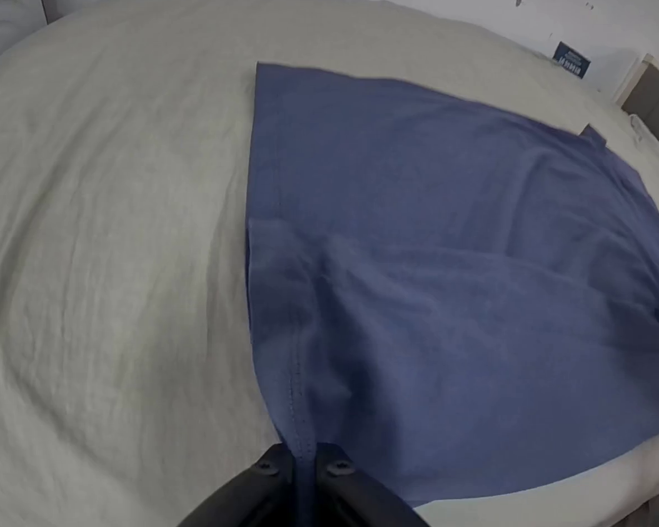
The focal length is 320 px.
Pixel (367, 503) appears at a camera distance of 6 centimeters.
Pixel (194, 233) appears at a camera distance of 16 centimeters.
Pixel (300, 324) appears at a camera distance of 13 centimeters.
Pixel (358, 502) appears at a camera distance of 6 centimeters.
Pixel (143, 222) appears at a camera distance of 16 centimeters.
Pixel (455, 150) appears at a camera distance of 24 centimeters.
